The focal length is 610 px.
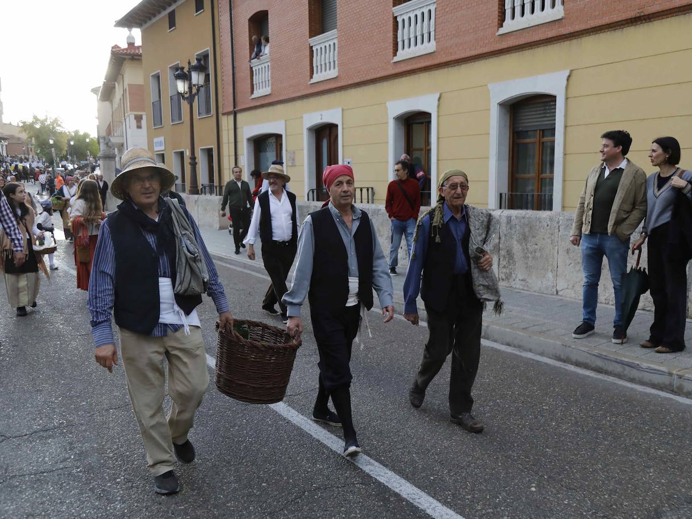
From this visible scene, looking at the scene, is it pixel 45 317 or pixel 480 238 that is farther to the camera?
pixel 45 317

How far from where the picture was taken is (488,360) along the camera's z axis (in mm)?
5752

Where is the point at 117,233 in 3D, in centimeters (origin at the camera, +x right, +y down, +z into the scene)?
(-117, -13, 313)

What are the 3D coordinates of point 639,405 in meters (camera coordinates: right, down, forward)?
(2.21, 1.10, 4.57)

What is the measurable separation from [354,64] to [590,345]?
9.64m

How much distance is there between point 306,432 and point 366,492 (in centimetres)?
90

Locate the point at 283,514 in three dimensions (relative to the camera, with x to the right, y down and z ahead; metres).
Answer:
(-0.31, 1.29, 3.08)

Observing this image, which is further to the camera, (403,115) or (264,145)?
(264,145)

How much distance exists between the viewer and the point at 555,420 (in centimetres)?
425

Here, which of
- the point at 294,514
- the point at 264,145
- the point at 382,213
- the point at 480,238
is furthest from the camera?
the point at 264,145

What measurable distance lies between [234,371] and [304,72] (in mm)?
13268

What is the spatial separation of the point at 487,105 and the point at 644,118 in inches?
113

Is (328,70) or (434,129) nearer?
(434,129)

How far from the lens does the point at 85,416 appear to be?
14.4ft

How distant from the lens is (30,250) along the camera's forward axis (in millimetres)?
7734

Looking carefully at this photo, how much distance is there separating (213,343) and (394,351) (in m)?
1.86

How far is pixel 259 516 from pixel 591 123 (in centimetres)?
773

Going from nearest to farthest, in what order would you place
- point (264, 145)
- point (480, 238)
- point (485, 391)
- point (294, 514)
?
1. point (294, 514)
2. point (480, 238)
3. point (485, 391)
4. point (264, 145)

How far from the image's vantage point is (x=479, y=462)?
11.9 ft

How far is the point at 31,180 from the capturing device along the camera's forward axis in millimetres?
57185

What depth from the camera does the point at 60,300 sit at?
865cm

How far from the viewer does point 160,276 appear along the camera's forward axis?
323cm

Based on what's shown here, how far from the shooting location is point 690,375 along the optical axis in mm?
4788
